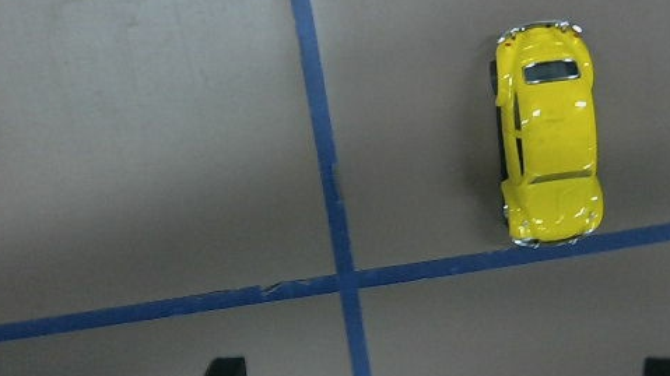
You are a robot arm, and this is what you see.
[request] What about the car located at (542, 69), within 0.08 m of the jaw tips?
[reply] no
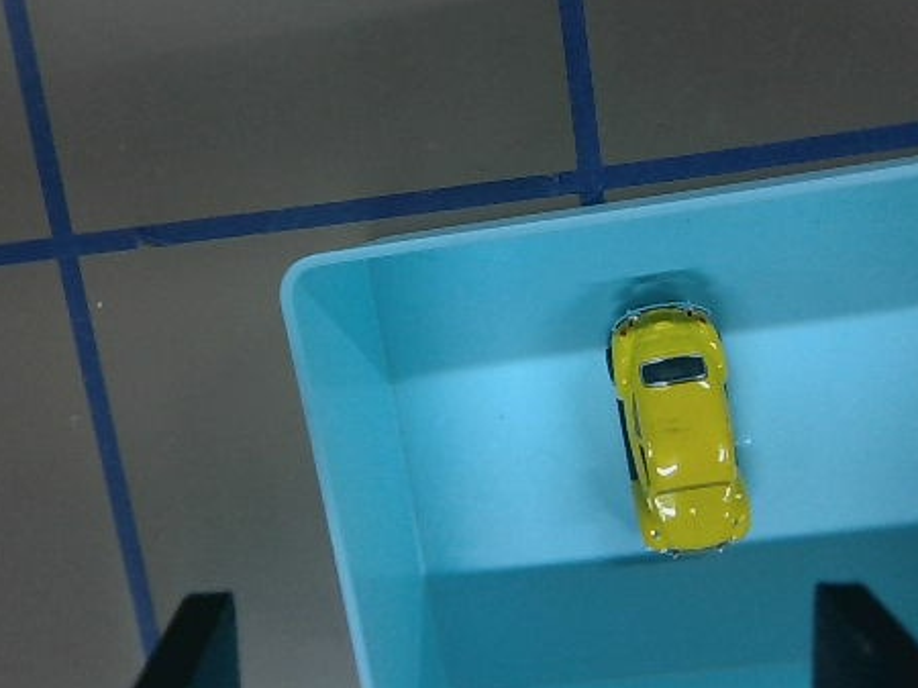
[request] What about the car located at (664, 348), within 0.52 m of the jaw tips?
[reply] yes
